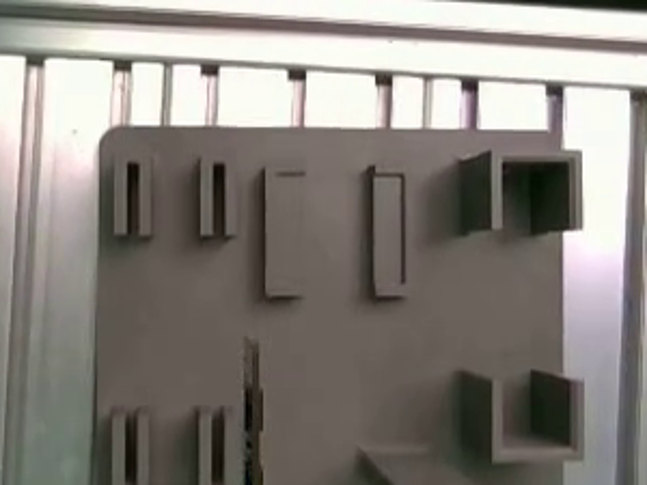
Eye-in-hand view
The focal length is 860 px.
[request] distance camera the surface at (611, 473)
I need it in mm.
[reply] Its depth is about 407 mm.
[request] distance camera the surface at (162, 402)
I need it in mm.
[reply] Its depth is about 369 mm.
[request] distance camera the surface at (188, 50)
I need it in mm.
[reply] Its depth is about 380 mm.
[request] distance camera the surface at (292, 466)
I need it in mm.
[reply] Its depth is about 378 mm.
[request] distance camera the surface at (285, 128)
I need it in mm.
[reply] Its depth is about 380 mm.
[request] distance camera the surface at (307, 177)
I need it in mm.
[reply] Its depth is about 375 mm.
